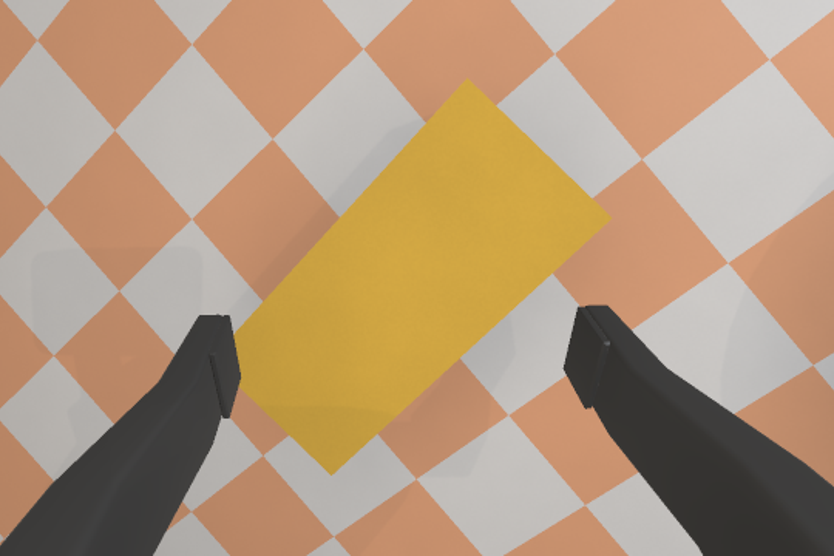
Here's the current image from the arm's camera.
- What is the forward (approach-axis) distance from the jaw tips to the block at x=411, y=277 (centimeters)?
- 0.8 cm.
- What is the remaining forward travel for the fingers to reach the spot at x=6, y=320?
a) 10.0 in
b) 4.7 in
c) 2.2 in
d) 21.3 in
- c
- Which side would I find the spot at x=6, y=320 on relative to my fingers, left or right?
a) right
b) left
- b
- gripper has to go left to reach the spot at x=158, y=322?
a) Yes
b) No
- a
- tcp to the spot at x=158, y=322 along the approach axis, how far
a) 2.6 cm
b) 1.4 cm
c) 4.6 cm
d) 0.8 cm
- c
